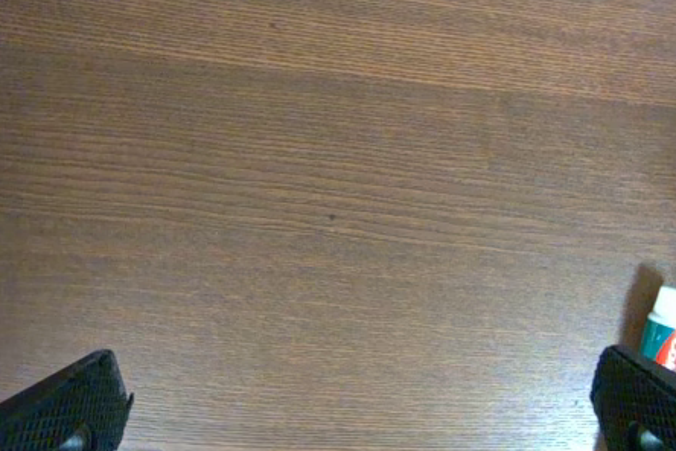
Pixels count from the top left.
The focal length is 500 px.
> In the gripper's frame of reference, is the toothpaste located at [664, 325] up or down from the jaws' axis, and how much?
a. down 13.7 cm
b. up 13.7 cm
a.
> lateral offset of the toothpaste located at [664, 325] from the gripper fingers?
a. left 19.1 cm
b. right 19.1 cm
b.
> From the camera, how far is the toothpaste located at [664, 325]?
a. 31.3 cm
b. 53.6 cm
a.
